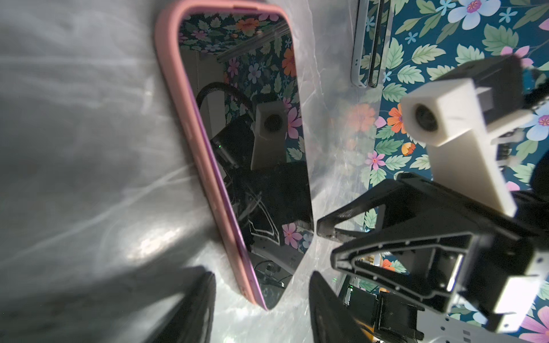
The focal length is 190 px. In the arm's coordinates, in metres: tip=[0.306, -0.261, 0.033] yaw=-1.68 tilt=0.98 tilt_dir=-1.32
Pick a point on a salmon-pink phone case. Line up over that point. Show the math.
Salmon-pink phone case: pixel (218, 194)
Spot straight below the gripper: (243, 273)
Error right in the picture ≈ -0.014 m
Error up in the picture ≈ 0.044 m
Picture right, in the arm's axes = (cos(yaw), sin(yaw)) = (cos(-1.68), sin(-1.68)) = (-0.109, -0.994)
Picture up, in the arm's axes = (-sin(yaw), cos(yaw)) = (0.994, -0.109)
Move = error right * picture right + error up * picture up = -0.014 * (-0.109, -0.994) + 0.044 * (0.994, -0.109) = (0.045, 0.009) m
Goal = tip + move = (0.306, -0.261) + (0.045, 0.009) = (0.351, -0.252) m
Distance to move = sqrt(0.045^2 + 0.009^2) = 0.046 m
Lined up already (within 0.02 m)? 0.046 >= 0.02, so no
